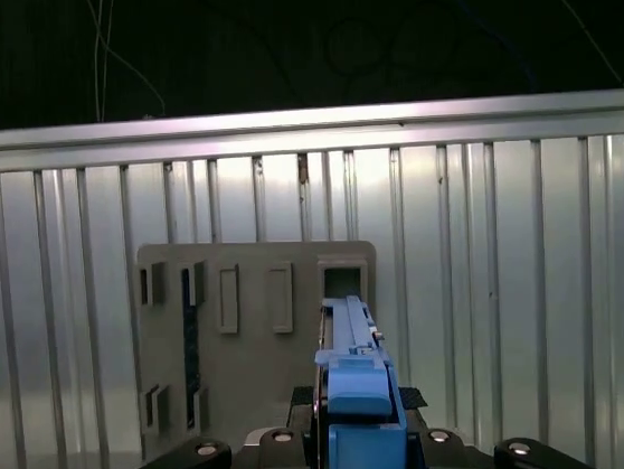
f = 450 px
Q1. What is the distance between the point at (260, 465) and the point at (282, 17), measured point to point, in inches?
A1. 49.2 inches

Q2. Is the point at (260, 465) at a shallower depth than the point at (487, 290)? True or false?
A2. true

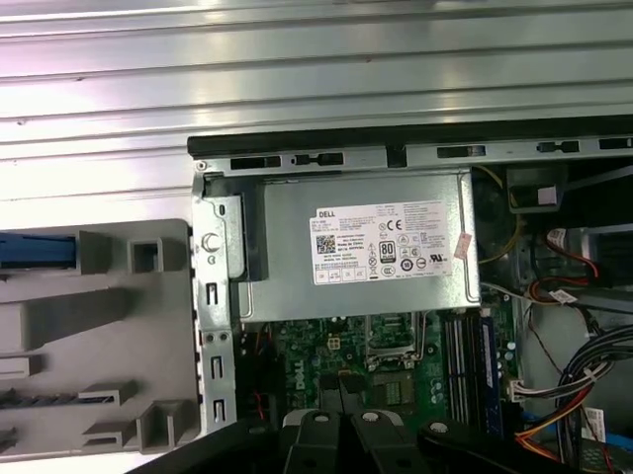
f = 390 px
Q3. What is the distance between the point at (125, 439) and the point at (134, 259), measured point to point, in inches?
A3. 6.3 inches

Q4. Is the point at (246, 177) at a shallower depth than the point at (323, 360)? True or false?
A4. true

